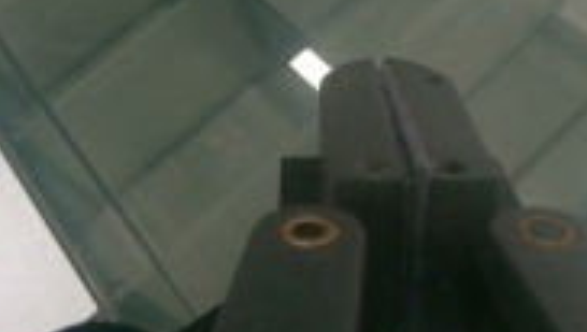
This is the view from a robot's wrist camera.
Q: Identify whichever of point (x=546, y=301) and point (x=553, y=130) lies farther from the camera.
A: point (x=553, y=130)
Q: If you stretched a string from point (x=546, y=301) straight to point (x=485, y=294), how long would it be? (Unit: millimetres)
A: Close to 15 mm.
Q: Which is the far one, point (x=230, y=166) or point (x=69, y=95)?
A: Looks like point (x=230, y=166).
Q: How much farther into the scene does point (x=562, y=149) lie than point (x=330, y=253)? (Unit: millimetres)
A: Something like 98 mm.
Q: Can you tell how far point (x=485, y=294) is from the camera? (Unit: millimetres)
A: The depth is 78 mm.
